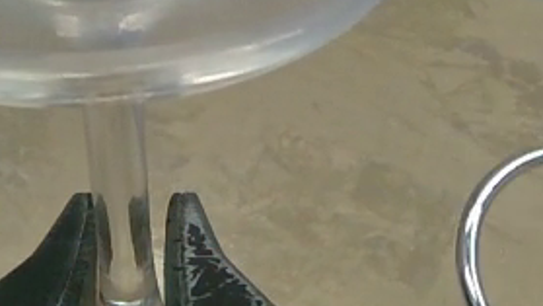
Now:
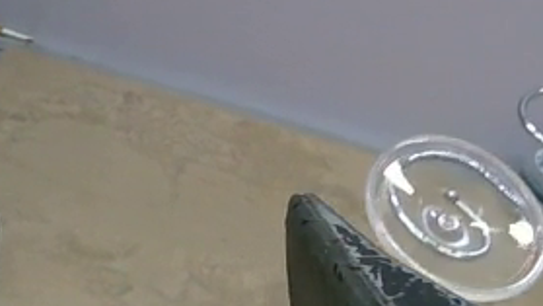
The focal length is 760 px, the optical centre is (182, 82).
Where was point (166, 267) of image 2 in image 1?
[235, 136]
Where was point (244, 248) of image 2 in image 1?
[339, 116]
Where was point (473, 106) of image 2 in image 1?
out of view
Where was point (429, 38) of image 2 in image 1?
out of view
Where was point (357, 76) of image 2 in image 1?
out of view
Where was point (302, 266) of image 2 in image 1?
on the gripper
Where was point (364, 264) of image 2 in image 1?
on the gripper
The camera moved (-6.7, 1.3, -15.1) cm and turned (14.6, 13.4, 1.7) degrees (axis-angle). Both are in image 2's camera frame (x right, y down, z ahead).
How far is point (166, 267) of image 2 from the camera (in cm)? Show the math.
Same point in image 1: (235, 136)
Lens distortion: small
Corrected for the turn = (235, 136) rotated by (-14.6, -13.4, -1.7) degrees = (58, 342)
Shift in x = 58 - 166 = -108 px
Pixels from centre = 58 - 182 = -124 px
Depth = (focal length * move right - pixels from centre * move ahead) / shift = (760 * (-6.7) - (-124) * (-15.1)) / (-108) = (-5092 - 1872.4) / (-108) = -6964.4 / (-108) = 64.5 cm
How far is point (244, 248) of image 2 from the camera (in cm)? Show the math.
Same point in image 1: (339, 116)
Lens distortion: small
Corrected for the turn = (339, 116) rotated by (-14.6, -13.4, -1.7) degrees = (165, 312)
Shift in x = 165 - 244 = -79 px
Pixels from centre = 165 - 182 = -17 px
Depth = (focal length * move right - pixels from centre * move ahead) / shift = (760 * (-6.7) - (-17) * (-15.1)) / (-79) = (-5092 - 256.7) / (-79) = -5348.7 / (-79) = 67.7 cm
